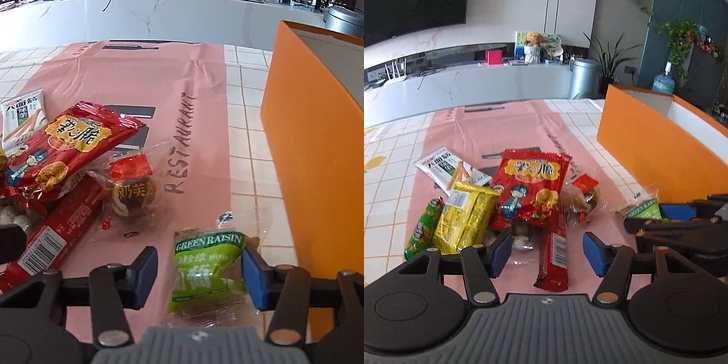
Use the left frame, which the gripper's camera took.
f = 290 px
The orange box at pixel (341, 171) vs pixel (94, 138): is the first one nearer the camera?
Yes

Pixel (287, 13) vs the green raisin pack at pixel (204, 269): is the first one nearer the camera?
No

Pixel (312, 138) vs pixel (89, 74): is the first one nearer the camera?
Yes

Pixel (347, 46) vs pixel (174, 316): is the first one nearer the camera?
No

